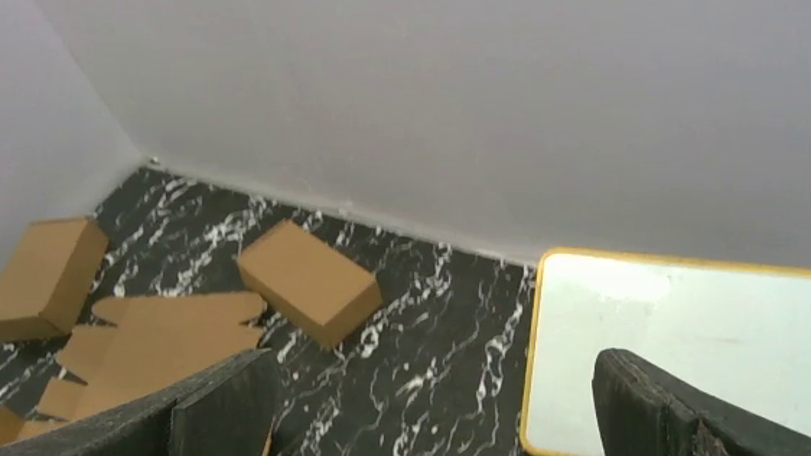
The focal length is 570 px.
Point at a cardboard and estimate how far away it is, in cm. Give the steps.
Position in the image: (306, 280)
Edges: (283, 315), (334, 250)
Size in pixels = sqrt((334 - 283)**2 + (315 - 250)**2) = 83 px
Physical size ~ 10.5 cm
Depth = focal length * physical size / size in pixels = 570 * 10.5 / 83 = 72.1 cm
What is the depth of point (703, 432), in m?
0.09
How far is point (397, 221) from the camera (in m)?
0.83
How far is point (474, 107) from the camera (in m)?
0.64
